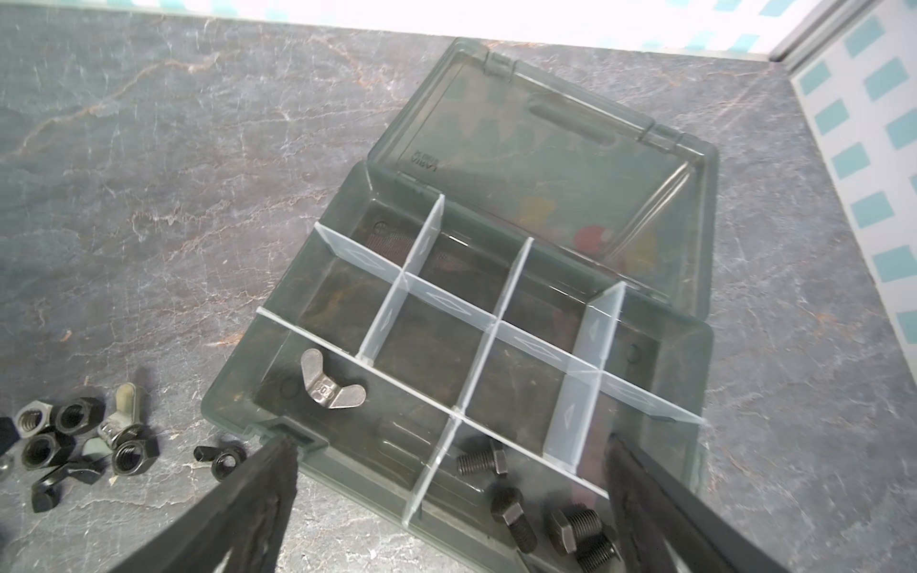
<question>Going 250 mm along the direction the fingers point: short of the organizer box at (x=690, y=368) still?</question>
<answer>no</answer>
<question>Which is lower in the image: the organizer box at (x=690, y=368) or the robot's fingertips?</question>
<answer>the robot's fingertips</answer>
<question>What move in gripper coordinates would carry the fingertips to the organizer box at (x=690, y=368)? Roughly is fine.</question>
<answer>right by 178 mm; down by 76 mm; forward by 125 mm</answer>
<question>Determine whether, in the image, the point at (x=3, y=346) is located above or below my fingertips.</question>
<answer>above</answer>
